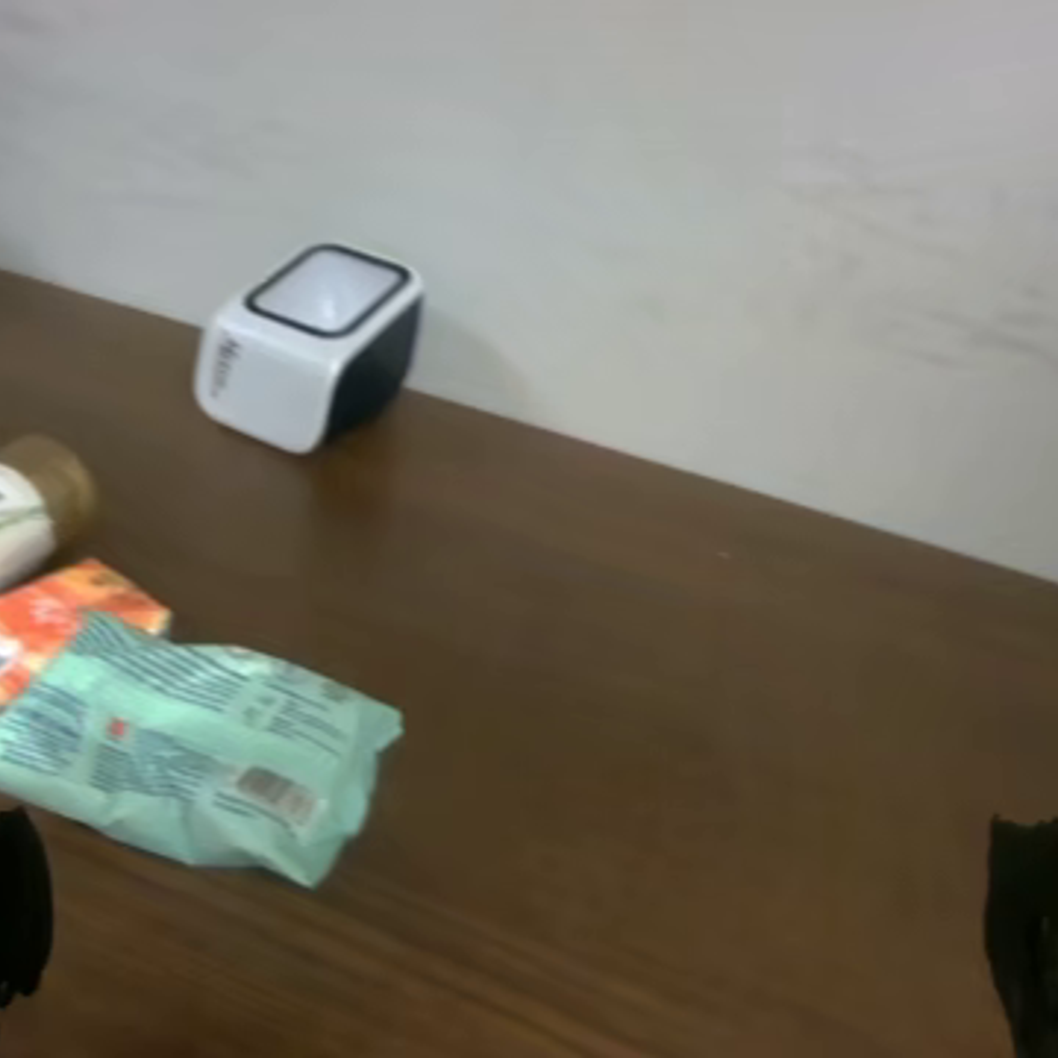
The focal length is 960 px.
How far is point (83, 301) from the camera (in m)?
0.682
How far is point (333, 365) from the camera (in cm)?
51.0
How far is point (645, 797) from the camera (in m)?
0.352
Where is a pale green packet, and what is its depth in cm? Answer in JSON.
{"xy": [195, 747], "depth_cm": 29.0}
